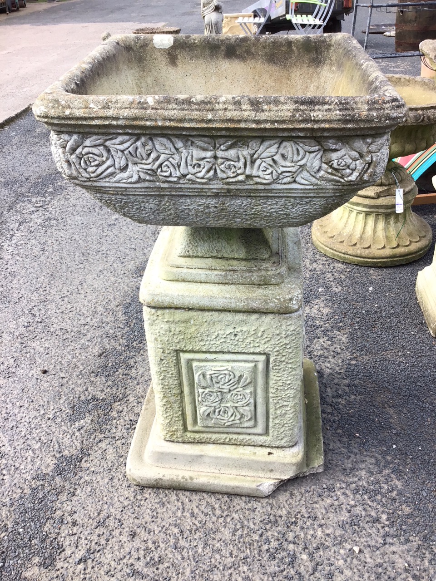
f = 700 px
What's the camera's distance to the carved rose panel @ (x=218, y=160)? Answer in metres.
Its depth is about 0.973 m.
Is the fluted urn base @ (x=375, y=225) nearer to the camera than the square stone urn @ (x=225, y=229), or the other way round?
The square stone urn is closest.
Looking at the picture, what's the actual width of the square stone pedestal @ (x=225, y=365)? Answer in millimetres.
Around 286 mm, I'd say.
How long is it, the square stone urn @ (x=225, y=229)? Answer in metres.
About 0.765 m, I think.
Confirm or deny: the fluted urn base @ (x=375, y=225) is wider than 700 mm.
No
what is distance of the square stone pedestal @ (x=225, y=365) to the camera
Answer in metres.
About 1.239 m.
